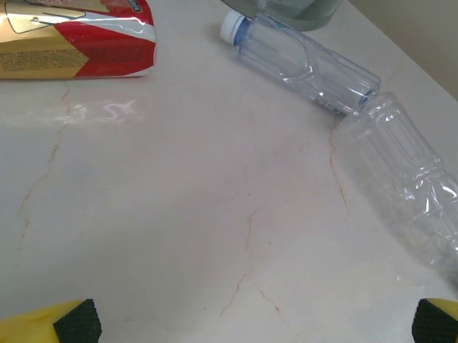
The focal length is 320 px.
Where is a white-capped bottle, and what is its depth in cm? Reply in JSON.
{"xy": [279, 51], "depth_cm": 34.0}
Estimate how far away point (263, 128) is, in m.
0.332
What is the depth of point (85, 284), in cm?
21.3
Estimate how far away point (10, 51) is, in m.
0.235
